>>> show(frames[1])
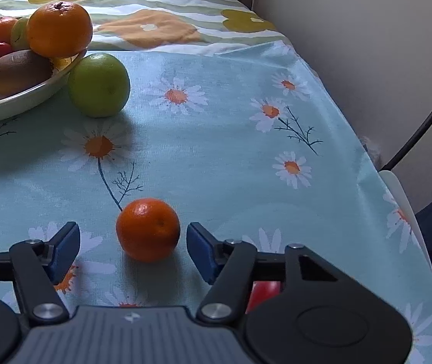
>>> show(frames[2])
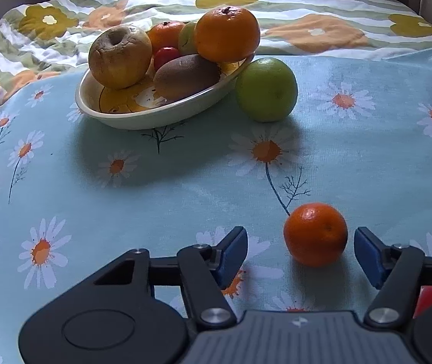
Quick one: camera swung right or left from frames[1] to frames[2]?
left
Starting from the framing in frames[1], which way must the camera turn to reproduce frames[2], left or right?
left
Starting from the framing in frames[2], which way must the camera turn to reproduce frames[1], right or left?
right
